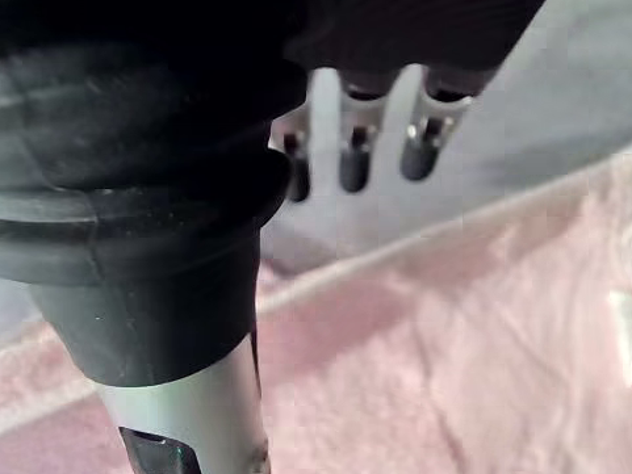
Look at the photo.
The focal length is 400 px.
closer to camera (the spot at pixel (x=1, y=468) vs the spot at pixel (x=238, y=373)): The spot at pixel (x=238, y=373)
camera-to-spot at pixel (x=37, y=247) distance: 5.4cm
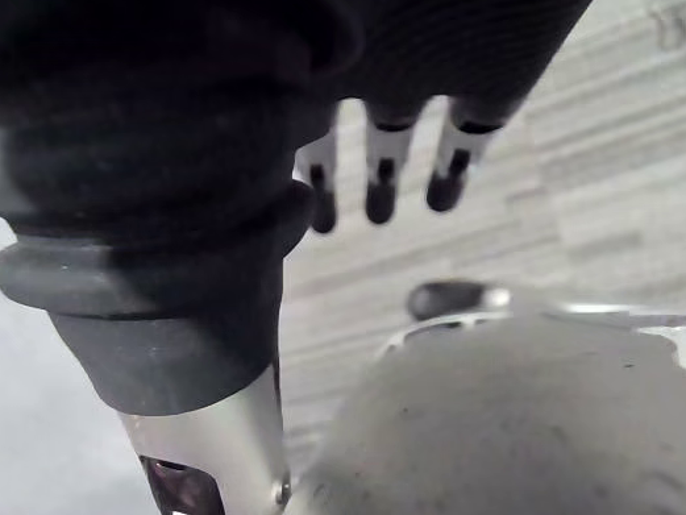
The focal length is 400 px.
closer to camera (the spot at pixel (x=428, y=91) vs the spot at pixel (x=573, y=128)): The spot at pixel (x=428, y=91)
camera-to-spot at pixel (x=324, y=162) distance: 16.1cm
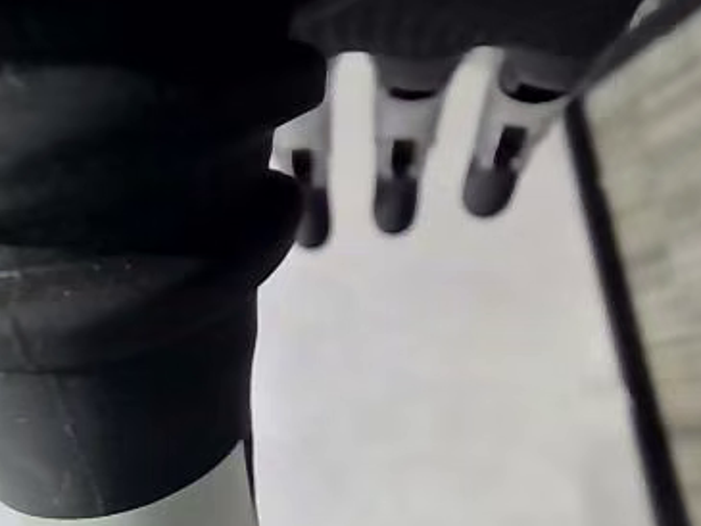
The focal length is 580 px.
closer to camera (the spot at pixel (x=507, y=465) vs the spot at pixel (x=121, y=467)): The spot at pixel (x=121, y=467)
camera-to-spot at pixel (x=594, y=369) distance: 72.0cm
